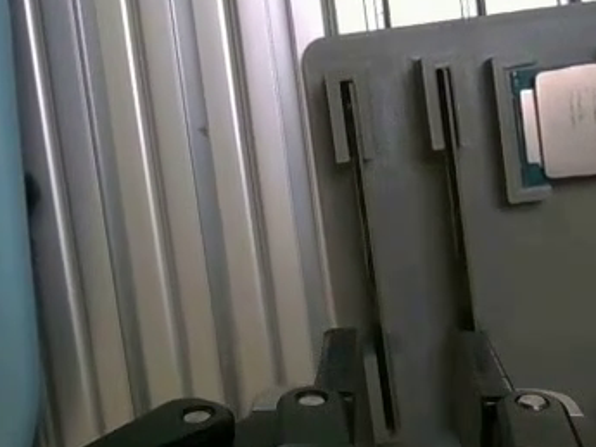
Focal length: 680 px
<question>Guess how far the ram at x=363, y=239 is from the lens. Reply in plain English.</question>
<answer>Seen from the camera, the ram at x=363, y=239 lies at a depth of 28.0 cm.</answer>
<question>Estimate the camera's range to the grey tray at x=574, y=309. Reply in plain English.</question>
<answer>Measured from the camera, the grey tray at x=574, y=309 is 27.8 cm away.</answer>
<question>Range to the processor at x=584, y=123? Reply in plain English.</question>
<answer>The processor at x=584, y=123 is at a depth of 25.3 cm.</answer>
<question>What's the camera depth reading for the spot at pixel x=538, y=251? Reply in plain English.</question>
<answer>The picture puts the spot at pixel x=538, y=251 at a depth of 27.6 cm.</answer>
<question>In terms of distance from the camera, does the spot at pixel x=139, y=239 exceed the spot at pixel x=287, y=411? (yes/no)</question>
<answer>Yes</answer>
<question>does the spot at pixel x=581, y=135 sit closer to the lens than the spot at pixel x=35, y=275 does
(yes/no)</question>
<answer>Yes</answer>
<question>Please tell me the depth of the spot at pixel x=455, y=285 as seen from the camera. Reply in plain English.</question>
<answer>In camera coordinates, the spot at pixel x=455, y=285 has a depth of 28.0 cm.</answer>
